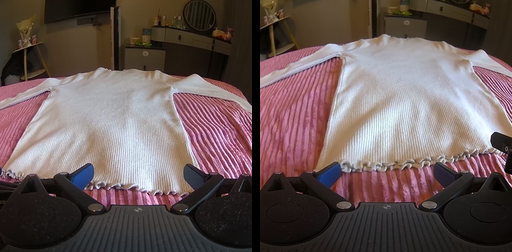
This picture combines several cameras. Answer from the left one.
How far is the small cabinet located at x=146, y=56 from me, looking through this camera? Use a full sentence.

The small cabinet located at x=146, y=56 sits 129.2cm from the camera.

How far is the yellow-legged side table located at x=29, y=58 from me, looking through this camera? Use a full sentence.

The yellow-legged side table located at x=29, y=58 sits 167.9cm from the camera.

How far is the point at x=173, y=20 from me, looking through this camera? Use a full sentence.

The point at x=173, y=20 sits 124.7cm from the camera.

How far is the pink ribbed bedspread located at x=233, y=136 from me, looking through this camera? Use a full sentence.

The pink ribbed bedspread located at x=233, y=136 sits 28.3cm from the camera.

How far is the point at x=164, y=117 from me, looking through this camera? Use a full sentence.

The point at x=164, y=117 sits 33.3cm from the camera.

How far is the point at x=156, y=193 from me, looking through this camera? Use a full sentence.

The point at x=156, y=193 sits 20.2cm from the camera.

